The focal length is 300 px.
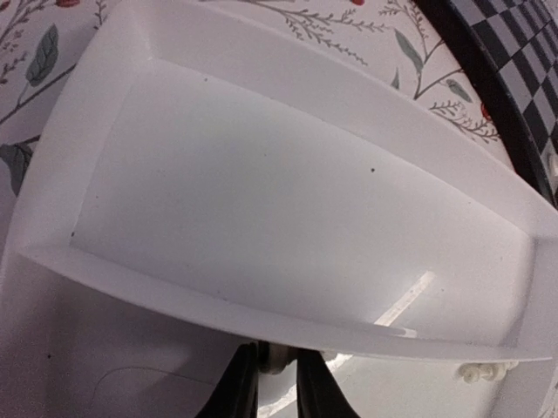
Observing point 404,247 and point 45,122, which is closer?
point 45,122

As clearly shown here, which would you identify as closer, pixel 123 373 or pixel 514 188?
pixel 123 373

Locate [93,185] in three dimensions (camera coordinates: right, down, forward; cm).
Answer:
(-6.3, -0.6, 8.9)

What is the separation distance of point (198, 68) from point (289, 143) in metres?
0.044

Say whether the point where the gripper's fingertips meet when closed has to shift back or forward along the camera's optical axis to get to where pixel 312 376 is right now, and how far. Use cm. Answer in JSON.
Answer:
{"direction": "back", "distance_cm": 2.6}

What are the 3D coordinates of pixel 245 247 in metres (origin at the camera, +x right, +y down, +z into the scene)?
(-0.011, 0.015, 0.102)

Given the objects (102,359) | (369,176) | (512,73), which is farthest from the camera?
(512,73)

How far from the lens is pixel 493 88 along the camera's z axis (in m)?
0.137

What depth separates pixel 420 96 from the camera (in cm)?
13.4

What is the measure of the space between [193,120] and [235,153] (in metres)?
0.019

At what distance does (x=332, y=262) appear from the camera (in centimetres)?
11.0

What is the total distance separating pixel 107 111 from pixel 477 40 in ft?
0.649

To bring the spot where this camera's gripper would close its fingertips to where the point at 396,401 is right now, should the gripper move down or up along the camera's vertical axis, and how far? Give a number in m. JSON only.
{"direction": "down", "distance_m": 0.042}

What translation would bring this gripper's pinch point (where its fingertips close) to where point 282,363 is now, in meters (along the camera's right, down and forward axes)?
(0.002, -0.005, -0.014)

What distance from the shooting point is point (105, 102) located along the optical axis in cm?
8.0

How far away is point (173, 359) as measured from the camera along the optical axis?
0.091 meters

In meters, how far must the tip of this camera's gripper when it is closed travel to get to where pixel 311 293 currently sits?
0.026

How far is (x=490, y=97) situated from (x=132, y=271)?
8.15 inches

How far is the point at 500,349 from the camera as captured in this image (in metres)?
0.133

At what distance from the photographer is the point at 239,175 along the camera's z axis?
0.340ft

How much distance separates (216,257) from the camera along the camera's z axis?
0.324ft

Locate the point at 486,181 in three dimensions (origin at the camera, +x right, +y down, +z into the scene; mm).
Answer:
(104, -11, 122)

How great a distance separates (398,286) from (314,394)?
2.83 inches

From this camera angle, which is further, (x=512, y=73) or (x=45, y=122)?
(x=512, y=73)

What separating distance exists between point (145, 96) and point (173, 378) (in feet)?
0.334

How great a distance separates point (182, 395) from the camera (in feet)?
0.296

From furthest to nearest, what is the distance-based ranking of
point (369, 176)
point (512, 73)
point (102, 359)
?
point (512, 73)
point (369, 176)
point (102, 359)
